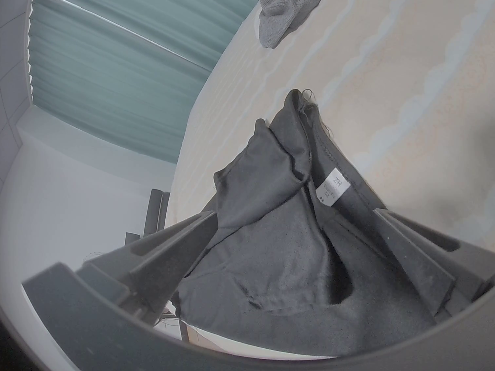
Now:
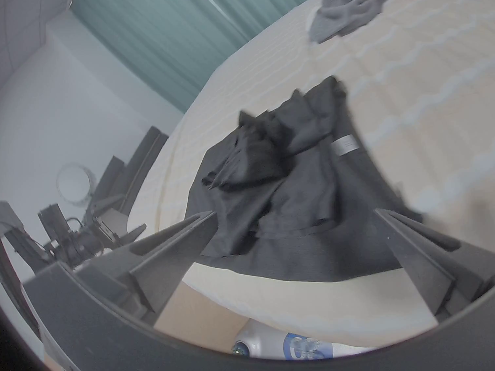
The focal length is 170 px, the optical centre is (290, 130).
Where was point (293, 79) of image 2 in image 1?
[257, 102]
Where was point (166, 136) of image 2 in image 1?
[168, 193]
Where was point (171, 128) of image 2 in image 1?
[171, 183]
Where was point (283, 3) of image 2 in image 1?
[232, 22]
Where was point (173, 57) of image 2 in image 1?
[146, 115]
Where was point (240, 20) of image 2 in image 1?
[196, 54]
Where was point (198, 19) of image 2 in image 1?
[156, 68]
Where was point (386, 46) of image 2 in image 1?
[351, 19]
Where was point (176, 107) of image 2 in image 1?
[169, 161]
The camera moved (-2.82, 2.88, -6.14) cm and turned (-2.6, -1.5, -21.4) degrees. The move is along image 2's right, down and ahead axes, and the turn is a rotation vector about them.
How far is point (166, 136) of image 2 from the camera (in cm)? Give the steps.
Same point in image 1: (168, 193)
Lens distortion: too large to triangulate
Depth ≈ 206.6 cm
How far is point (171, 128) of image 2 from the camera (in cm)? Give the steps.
Same point in image 1: (171, 183)
Lens distortion: too large to triangulate
Depth ≈ 213.7 cm
